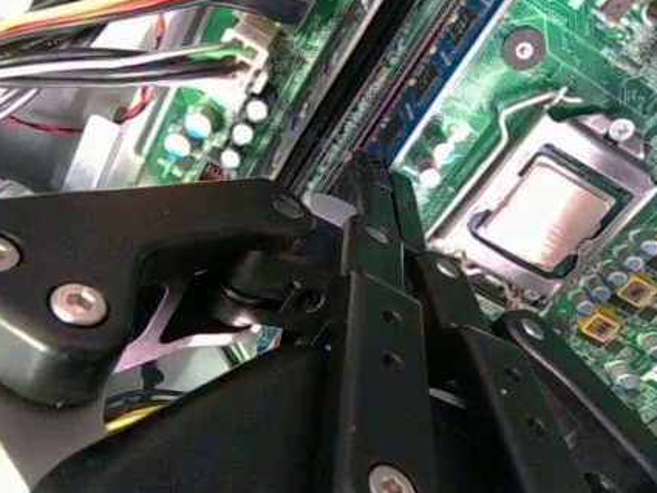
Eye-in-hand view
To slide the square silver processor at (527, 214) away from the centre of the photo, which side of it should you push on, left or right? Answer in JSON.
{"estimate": "left"}

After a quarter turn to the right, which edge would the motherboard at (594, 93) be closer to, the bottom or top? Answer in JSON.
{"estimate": "bottom"}

